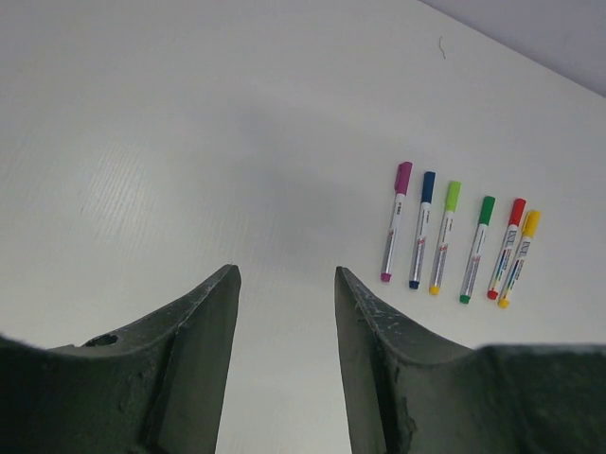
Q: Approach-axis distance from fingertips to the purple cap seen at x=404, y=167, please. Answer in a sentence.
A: The gripper's remaining advance to be level with the purple cap seen at x=404, y=167 is 247mm.
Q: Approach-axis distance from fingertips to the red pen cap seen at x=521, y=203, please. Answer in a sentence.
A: The gripper's remaining advance to be level with the red pen cap seen at x=521, y=203 is 247mm.
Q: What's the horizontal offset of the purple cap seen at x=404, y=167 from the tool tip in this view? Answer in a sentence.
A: The left/right gap between the gripper fingers and the purple cap seen at x=404, y=167 measures 113mm right.
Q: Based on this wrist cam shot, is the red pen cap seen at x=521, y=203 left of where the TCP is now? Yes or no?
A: no
